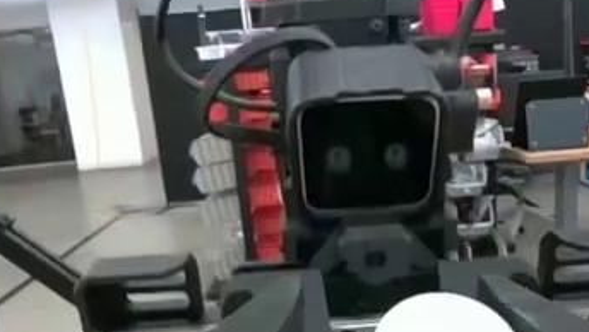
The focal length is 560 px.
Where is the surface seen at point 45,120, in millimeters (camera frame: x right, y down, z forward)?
(-2315, -413, 5370)

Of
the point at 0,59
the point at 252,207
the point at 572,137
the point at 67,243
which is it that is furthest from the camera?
the point at 0,59

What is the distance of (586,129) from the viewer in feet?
6.480

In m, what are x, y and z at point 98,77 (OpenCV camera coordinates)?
(-1.786, -0.799, 5.272)

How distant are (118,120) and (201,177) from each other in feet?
9.580

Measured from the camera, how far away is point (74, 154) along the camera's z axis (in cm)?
536.3

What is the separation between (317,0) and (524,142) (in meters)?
1.979

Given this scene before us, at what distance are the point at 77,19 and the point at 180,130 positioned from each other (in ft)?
5.251

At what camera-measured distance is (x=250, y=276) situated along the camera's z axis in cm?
16.8

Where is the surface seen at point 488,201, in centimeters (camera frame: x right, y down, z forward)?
(74.9, 13.6, 206.8)

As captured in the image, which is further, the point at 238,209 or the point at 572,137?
the point at 238,209

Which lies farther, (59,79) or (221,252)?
(59,79)

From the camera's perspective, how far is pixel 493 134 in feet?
6.547

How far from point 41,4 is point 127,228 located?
2.487 meters

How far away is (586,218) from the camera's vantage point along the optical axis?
325.4cm

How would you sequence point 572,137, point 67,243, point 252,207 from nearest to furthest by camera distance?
point 572,137, point 252,207, point 67,243

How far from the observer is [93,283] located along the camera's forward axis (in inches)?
6.72

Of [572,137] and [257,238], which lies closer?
[572,137]

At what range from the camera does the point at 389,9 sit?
215 millimetres

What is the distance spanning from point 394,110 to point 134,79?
538.3cm

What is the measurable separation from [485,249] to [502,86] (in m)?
0.636

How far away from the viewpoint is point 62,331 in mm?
2760

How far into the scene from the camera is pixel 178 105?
4560mm
